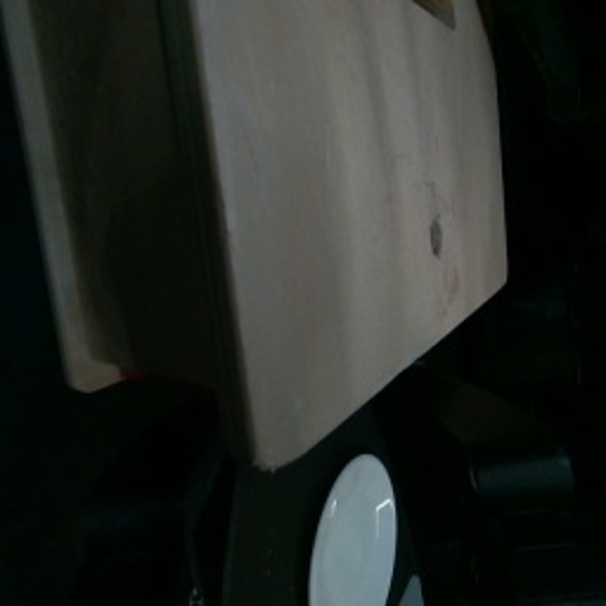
What's the camera depth reading for pixel 20,469?

12.1 centimeters

distance camera pixel 1,462

11.8 centimeters

which one is more distant pixel 529,308 or pixel 55,462

pixel 529,308

Can you tell how far pixel 29,339 is from the camera?

12.3 centimeters

Pixel 529,308 is how far from pixel 55,462?

41.2 centimeters

Please tell me the depth of pixel 24,557 as seen from the camera.

12.2 centimeters

What's the depth to pixel 34,218?

12.5 centimeters

